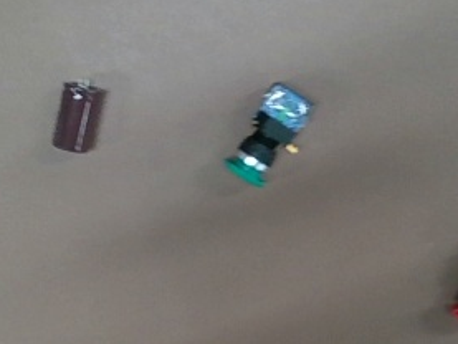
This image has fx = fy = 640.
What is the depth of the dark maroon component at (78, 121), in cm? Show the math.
Real span ≈ 5.5 cm
Edges: (72, 152), (86, 82)
Span in the image = √((86 − 72)² + (152 − 82)²) = 71 px
Depth = focal length × real span ÷ span in the image = 640 × 5.5 ÷ 71 = 49.6 cm
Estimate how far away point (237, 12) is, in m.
0.497
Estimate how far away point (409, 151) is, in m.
0.519
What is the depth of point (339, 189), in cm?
52.9
